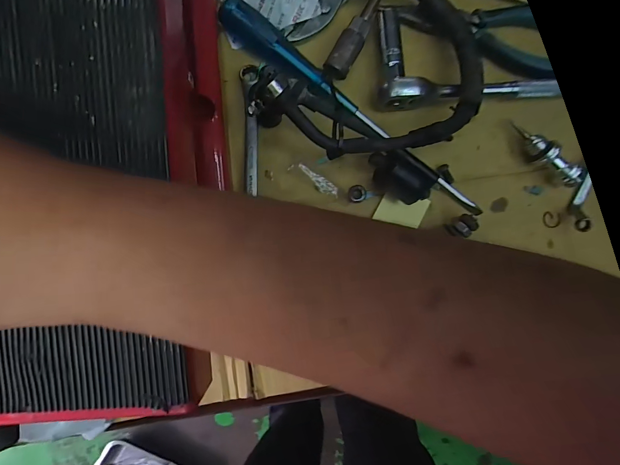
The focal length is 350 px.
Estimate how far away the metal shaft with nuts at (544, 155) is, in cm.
32.3
